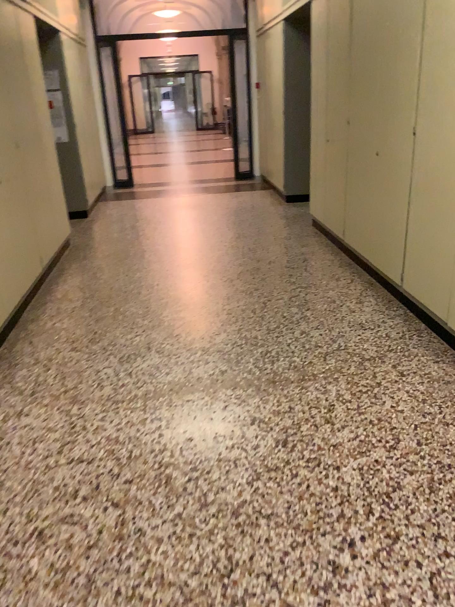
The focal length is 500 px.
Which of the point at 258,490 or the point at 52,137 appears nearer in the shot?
the point at 258,490

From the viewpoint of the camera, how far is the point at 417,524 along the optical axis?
1747mm

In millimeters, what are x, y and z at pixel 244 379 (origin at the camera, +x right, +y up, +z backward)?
(95, -446, -2727)

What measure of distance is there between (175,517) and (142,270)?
2.85m

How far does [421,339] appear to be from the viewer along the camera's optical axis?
2.99m

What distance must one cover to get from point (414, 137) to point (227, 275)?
1.82 metres

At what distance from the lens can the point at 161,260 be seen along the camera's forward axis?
4648mm

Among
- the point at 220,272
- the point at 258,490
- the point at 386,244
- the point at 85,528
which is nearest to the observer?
the point at 85,528

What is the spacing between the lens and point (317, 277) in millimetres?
4078

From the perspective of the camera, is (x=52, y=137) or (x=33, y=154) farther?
(x=52, y=137)

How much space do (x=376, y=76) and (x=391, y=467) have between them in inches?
107

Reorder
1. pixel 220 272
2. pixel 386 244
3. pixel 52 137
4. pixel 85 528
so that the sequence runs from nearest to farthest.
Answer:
pixel 85 528, pixel 386 244, pixel 220 272, pixel 52 137

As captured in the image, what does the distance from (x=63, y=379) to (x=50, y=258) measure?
6.02ft

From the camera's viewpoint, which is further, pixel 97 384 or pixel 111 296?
pixel 111 296

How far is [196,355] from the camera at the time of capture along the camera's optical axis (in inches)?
118

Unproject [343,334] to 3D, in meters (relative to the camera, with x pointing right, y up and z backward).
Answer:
(0.73, -0.23, -3.14)

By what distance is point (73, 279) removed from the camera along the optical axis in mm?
4285

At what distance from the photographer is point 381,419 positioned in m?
2.31

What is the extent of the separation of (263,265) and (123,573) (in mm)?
3076

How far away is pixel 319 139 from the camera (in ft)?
15.4

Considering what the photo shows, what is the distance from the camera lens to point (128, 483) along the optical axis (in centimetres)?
201

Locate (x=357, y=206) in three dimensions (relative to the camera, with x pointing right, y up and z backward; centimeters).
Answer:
(108, 74, -414)

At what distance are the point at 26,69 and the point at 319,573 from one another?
3.95 meters
